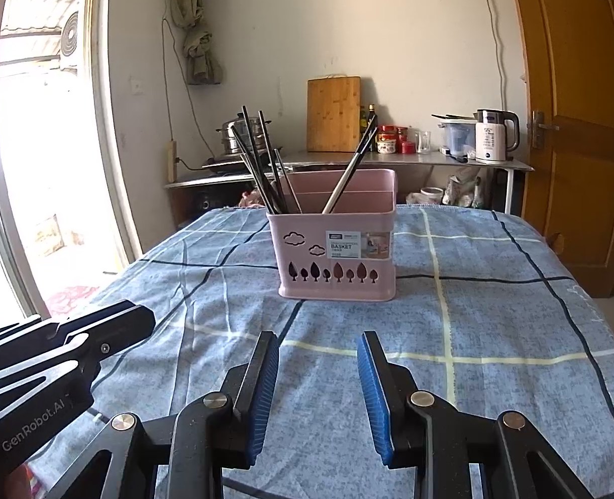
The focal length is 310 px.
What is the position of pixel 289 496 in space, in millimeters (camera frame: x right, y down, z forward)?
(-13, 162, 156)

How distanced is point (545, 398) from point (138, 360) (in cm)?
40.4

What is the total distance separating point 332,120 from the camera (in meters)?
1.628

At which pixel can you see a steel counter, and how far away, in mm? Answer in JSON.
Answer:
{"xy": [418, 163], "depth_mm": 1211}

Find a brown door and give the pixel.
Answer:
[574,127]

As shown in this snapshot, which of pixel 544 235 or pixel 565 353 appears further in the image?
pixel 544 235

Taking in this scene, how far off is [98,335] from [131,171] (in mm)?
1536

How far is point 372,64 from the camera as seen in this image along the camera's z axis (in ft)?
4.880

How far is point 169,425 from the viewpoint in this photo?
0.070 m

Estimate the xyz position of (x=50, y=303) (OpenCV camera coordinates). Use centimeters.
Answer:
(-210.4, 40.5, 185.2)

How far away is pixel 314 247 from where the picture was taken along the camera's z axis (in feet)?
1.175

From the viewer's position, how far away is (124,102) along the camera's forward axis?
1235 millimetres

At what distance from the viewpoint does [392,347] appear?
0.919 feet

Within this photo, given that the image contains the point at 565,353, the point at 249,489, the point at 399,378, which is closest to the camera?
the point at 399,378

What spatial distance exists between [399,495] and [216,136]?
6.803ft

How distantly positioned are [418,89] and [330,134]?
0.568 m

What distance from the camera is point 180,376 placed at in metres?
0.270

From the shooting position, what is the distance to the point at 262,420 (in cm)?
8.2

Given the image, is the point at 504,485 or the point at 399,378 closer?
the point at 504,485
